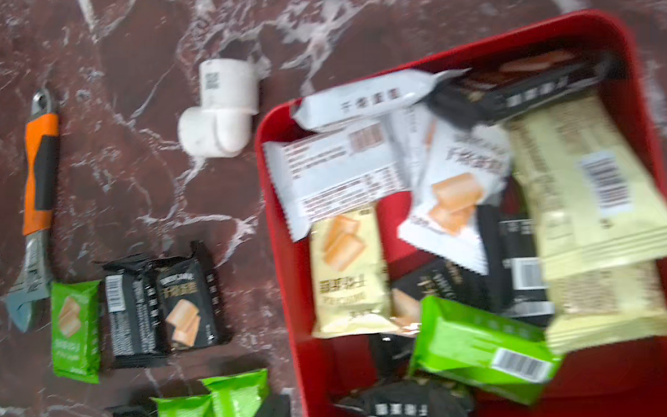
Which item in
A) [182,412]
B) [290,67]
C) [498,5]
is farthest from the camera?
[182,412]

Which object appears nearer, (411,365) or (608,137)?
(608,137)

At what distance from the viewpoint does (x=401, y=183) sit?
9.07 inches

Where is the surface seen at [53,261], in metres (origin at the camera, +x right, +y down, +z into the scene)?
(-0.253, 0.044, 0.364)

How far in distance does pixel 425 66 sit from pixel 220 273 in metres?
0.209

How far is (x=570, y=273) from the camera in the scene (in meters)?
0.153

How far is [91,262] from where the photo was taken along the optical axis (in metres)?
0.348

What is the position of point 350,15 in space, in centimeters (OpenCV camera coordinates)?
(1.2, -12.0, 25.0)

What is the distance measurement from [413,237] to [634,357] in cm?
13.5

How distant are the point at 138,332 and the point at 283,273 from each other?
171 millimetres

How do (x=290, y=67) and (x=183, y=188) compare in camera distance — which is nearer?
(x=290, y=67)

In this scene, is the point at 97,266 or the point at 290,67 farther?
the point at 97,266

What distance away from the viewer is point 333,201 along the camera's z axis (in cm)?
22.6

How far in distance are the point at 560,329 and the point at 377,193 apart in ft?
0.375

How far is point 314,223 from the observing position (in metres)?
0.244

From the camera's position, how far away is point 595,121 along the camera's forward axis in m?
0.165

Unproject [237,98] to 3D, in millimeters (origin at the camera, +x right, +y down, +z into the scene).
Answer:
(-62, -67, 250)

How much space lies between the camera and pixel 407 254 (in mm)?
241

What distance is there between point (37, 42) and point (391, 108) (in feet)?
1.161

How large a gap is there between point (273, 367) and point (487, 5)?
0.885 feet

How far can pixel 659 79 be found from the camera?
0.192 m

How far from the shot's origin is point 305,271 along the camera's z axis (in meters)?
0.237

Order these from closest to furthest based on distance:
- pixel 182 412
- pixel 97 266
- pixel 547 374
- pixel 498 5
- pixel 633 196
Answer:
pixel 633 196 < pixel 547 374 < pixel 498 5 < pixel 182 412 < pixel 97 266
